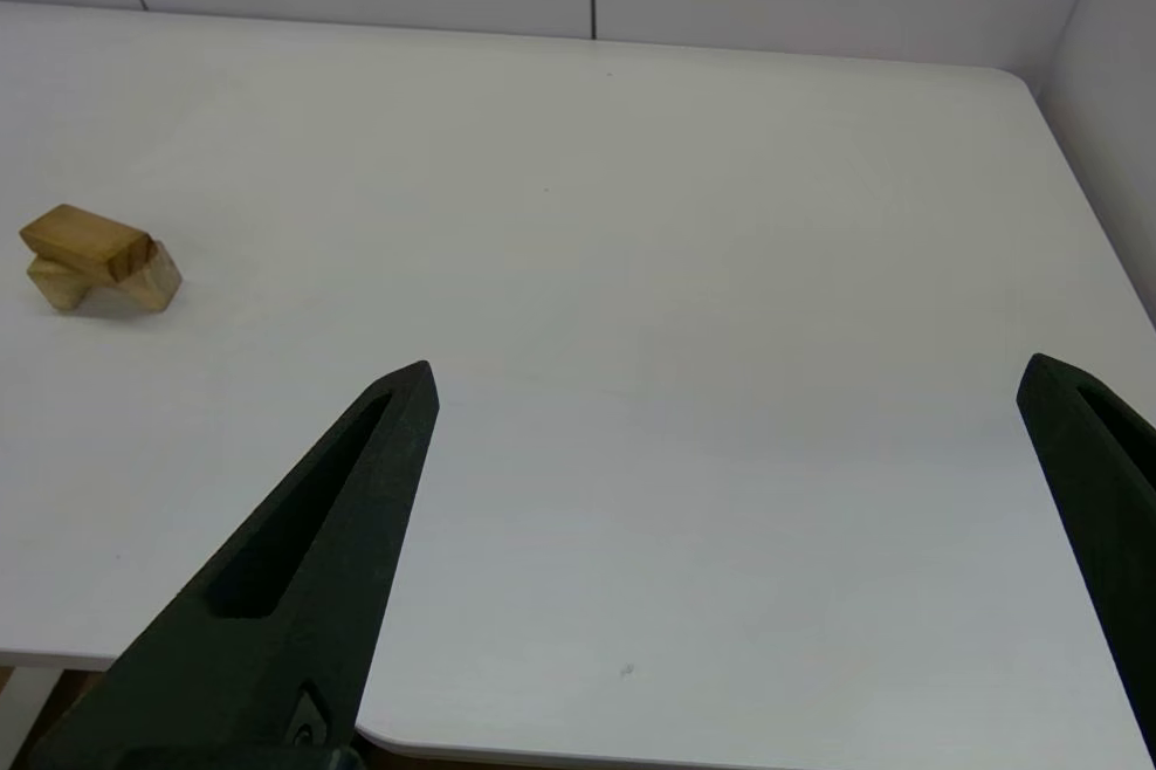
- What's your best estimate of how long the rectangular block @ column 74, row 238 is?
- ~6.3 centimeters
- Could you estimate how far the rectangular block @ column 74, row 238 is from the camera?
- ~39.8 centimeters
